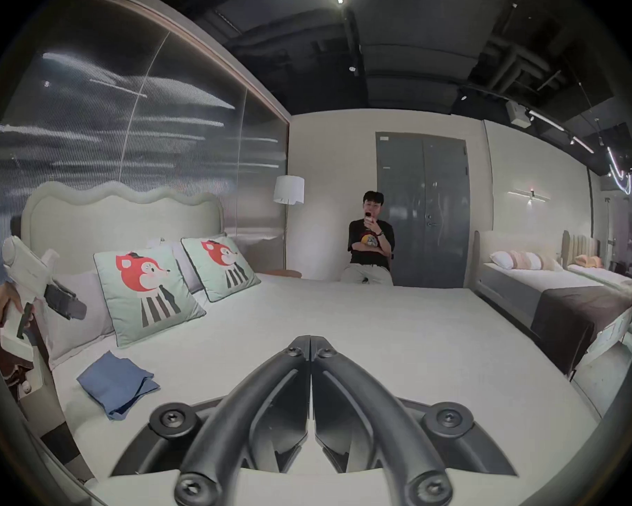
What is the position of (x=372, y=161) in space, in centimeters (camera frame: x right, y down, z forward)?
(81.0, -132.4, 258.5)

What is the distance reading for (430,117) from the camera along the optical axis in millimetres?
2217

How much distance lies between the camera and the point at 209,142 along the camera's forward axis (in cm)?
137.9

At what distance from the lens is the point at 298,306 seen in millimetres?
922

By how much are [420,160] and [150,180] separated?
3.082 m

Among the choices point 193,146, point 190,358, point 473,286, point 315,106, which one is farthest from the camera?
point 315,106

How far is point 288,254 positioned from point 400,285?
1.789 m

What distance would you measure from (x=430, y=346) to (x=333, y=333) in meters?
0.354

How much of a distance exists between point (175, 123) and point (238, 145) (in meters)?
0.822

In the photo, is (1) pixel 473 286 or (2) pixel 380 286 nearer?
(2) pixel 380 286

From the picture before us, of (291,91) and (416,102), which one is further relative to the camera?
(291,91)

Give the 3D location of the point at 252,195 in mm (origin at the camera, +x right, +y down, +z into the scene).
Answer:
(-724, -661, 2124)

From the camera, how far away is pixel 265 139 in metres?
2.268

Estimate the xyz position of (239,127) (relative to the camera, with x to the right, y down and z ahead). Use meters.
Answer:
(-0.817, -1.339, 1.727)

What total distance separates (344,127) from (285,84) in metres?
1.548

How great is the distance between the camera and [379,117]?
2442 millimetres

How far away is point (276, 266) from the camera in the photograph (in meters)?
2.740

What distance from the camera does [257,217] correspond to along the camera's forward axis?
225.5 cm

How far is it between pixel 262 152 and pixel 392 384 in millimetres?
2593

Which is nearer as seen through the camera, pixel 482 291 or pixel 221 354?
pixel 221 354

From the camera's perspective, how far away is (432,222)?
247.8 cm

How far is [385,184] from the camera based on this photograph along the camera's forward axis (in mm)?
2586

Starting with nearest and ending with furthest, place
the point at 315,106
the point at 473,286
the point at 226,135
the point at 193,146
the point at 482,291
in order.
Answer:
the point at 193,146 < the point at 226,135 < the point at 482,291 < the point at 473,286 < the point at 315,106
